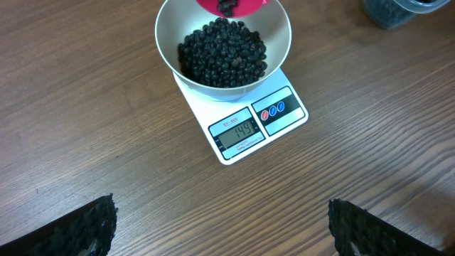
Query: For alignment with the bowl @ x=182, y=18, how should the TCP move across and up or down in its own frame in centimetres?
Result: Left 6.5 cm, up 7.0 cm.
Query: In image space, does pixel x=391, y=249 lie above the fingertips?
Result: No.
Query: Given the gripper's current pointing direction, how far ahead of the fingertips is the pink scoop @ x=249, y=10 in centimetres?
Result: 21.0 cm.
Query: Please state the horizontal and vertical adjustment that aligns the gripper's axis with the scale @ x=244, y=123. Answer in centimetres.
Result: Right 2.3 cm, down 6.8 cm.
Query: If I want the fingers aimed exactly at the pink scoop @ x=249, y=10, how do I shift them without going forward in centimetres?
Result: Right 2.2 cm, up 7.8 cm.
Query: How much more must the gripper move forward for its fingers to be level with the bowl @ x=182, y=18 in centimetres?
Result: 28.4 cm.
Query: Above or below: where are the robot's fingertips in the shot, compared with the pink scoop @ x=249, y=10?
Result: Below.
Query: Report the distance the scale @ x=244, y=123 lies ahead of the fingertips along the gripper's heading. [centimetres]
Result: 23.4 cm.
